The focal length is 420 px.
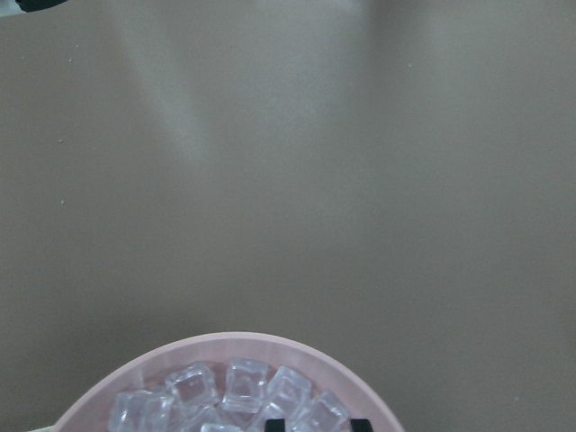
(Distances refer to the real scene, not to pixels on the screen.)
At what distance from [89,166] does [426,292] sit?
0.298m

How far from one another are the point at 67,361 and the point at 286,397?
6.32 inches

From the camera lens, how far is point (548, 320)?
351 millimetres

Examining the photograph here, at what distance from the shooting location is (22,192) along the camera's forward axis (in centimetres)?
33.1

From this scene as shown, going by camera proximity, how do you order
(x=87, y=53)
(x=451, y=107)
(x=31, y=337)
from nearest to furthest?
(x=31, y=337)
(x=87, y=53)
(x=451, y=107)

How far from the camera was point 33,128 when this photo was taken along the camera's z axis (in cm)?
35.3

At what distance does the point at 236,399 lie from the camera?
238mm

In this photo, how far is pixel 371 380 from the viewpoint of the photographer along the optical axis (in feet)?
1.028

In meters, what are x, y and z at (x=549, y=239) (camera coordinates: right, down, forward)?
(0.239, 0.020, 0.382)

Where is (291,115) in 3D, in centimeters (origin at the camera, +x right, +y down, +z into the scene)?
(0.3, -9.7, 39.5)

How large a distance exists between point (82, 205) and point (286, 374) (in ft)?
0.698

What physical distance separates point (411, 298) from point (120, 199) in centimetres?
25.1

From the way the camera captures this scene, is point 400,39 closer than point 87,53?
No

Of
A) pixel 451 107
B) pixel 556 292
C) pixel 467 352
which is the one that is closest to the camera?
pixel 467 352

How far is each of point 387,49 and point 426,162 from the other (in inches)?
5.46

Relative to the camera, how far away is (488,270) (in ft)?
1.185

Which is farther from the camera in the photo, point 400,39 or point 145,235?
point 400,39

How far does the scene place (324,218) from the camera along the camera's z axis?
359 mm

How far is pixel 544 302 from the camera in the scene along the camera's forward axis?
1.172ft

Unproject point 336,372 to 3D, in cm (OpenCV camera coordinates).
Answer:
(2.5, 8.0, 21.9)

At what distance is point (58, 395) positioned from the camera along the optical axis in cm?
28.1

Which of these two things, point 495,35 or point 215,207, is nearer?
point 215,207

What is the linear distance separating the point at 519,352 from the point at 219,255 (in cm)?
25.4
